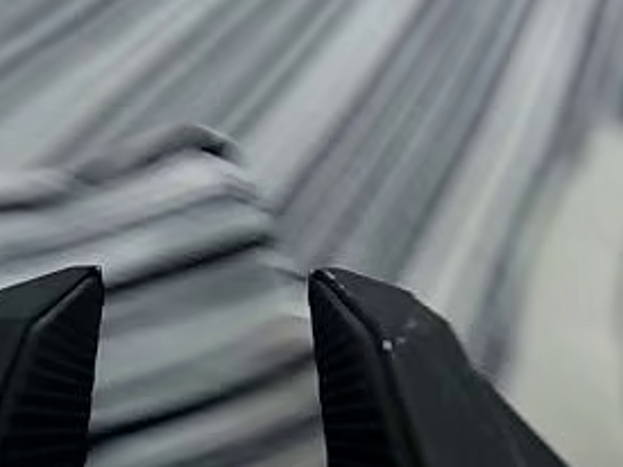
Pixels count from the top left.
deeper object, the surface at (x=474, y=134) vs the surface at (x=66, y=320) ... The surface at (x=474, y=134).
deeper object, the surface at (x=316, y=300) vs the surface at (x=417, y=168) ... The surface at (x=417, y=168).
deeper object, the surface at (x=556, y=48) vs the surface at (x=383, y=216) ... The surface at (x=556, y=48).
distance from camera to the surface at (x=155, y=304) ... 5 inches.
